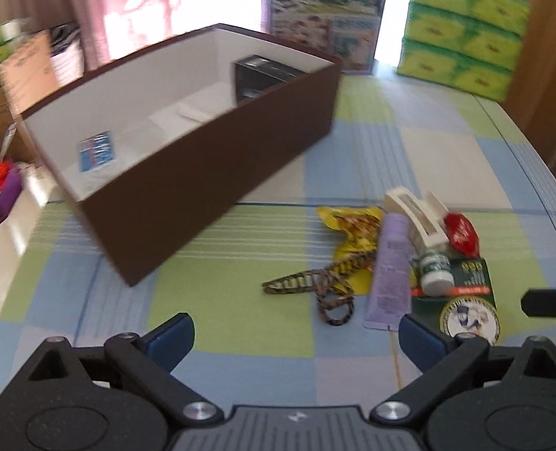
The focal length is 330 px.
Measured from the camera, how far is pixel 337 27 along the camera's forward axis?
1.674 feet

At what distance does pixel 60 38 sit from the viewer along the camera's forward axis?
1008mm

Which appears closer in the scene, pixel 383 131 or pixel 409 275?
pixel 409 275

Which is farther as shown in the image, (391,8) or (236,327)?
(391,8)

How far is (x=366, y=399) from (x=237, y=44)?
0.507 metres

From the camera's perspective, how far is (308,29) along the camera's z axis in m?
0.505

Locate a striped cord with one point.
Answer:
[317,282]

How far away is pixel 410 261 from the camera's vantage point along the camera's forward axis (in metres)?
0.292

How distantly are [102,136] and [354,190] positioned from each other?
34.5cm

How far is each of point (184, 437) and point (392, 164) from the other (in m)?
0.424

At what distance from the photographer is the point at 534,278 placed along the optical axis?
0.303 m

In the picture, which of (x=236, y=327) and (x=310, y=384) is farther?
(x=236, y=327)

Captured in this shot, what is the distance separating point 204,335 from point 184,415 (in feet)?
0.719

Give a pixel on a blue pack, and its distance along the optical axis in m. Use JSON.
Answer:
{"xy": [98, 154], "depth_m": 0.376}

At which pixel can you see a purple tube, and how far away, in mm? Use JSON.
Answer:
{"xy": [388, 269], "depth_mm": 285}

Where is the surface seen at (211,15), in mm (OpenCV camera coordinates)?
(-335, -1017, 1345)

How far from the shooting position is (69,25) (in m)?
1.044

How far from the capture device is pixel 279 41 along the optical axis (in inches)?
16.43

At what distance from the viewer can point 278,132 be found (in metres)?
0.351

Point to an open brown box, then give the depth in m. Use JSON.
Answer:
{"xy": [198, 163], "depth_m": 0.280}

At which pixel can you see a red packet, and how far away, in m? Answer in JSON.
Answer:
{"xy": [463, 231], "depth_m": 0.310}

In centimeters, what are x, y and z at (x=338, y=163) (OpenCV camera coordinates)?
(7.7, -8.1, 41.7)

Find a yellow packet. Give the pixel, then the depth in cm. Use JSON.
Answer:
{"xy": [348, 225], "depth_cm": 32.4}
